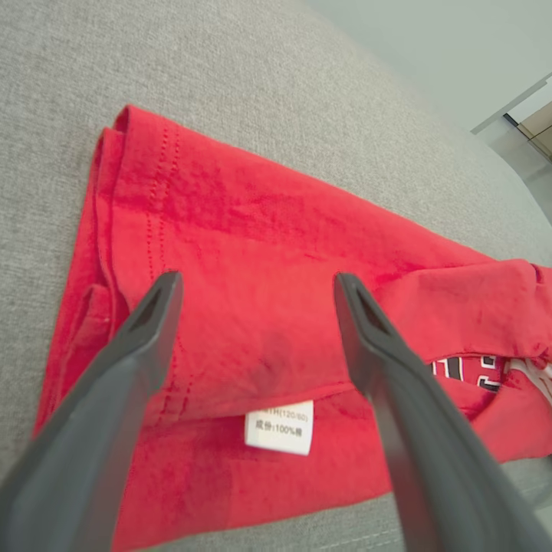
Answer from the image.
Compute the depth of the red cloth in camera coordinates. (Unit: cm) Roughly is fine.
13

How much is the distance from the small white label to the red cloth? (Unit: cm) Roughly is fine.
4

